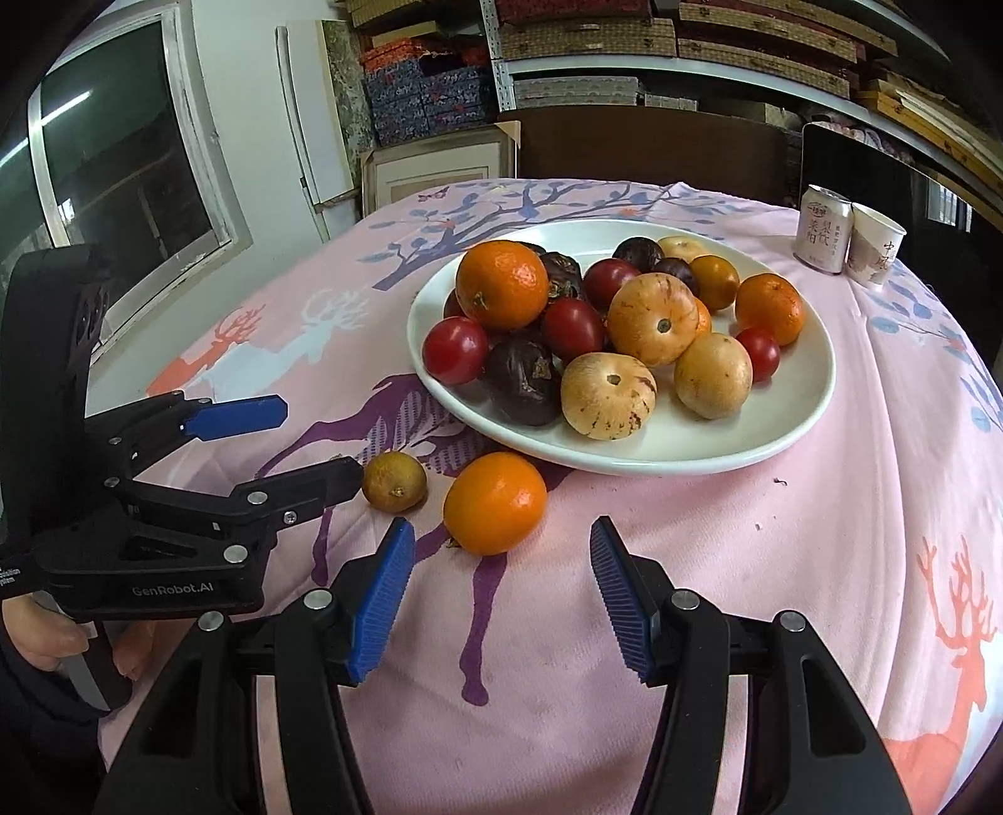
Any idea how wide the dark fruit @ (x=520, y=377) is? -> 3.1 centimeters
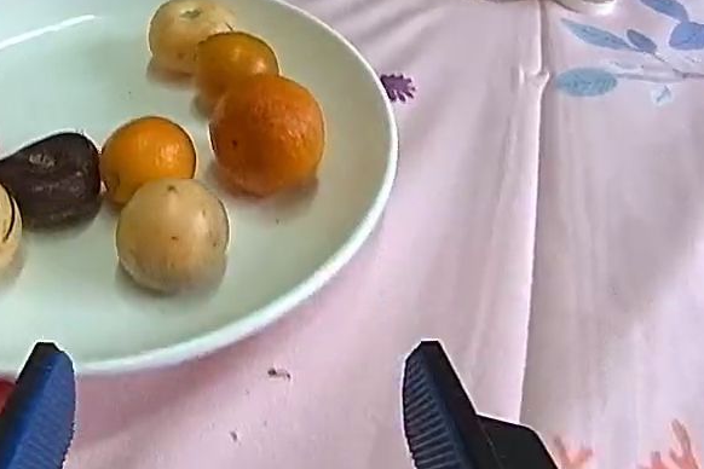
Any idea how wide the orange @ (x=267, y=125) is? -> 4.5 centimeters
